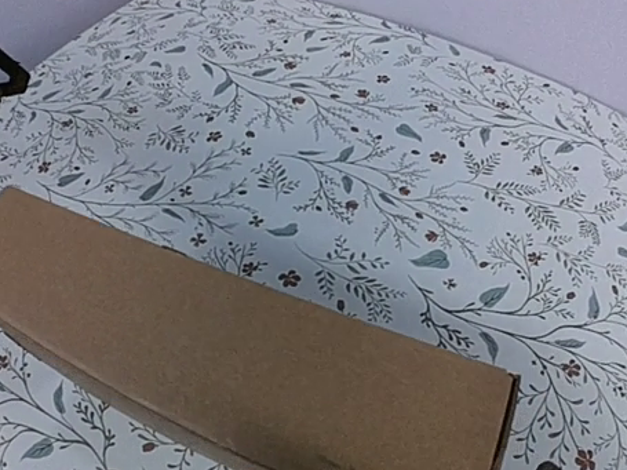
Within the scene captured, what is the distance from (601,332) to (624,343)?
0.084 ft

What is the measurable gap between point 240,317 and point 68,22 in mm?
776

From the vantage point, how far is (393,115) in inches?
19.81

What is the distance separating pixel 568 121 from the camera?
19.61 inches

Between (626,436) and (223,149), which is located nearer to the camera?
(626,436)

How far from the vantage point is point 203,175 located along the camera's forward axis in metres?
0.460

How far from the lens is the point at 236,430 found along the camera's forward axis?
0.462ft

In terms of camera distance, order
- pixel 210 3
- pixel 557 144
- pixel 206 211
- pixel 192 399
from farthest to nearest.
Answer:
pixel 210 3 → pixel 557 144 → pixel 206 211 → pixel 192 399

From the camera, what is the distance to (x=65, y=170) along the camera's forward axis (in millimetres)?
477

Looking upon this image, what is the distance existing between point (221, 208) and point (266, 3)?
42.0 cm

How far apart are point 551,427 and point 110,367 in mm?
307

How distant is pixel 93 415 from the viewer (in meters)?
0.319

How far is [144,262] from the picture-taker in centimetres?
18.1

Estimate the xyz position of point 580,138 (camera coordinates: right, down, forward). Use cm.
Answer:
(31.1, -11.6, 48.1)

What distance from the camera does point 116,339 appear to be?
161 mm

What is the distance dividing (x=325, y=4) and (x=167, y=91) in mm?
291

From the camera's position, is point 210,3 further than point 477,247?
Yes

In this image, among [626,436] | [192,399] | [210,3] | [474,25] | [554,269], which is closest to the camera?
[192,399]

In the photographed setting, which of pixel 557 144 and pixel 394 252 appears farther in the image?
pixel 557 144

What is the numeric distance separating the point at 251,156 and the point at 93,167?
0.180 metres

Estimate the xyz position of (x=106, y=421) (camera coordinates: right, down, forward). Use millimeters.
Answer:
(-159, 140, 317)

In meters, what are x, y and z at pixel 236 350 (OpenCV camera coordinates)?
(-0.027, 0.040, 0.158)

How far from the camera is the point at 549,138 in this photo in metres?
0.480
